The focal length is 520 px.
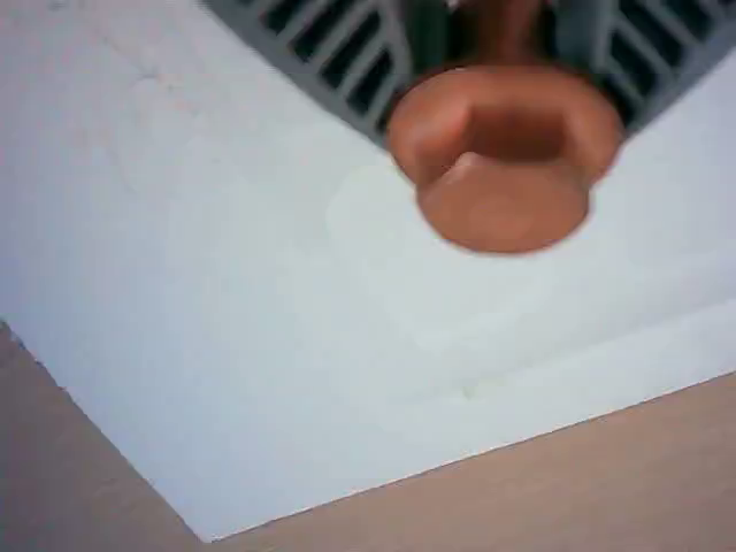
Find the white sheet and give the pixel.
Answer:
(231, 299)

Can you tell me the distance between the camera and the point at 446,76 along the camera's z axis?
0.07 meters

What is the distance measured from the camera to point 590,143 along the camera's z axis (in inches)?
2.94

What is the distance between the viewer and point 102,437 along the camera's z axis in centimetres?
22.2

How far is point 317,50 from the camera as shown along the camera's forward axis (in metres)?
0.08

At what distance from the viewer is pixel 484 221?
77 mm

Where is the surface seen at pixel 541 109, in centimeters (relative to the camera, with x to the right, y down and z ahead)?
(2.4, -2.3, 7.1)

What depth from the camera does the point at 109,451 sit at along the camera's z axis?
22.0 centimetres

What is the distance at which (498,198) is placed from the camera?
0.244 ft

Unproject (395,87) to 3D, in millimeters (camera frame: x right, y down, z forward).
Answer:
(4, -28, 78)

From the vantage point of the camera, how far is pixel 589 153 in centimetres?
7.5

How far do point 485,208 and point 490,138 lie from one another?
0.01m
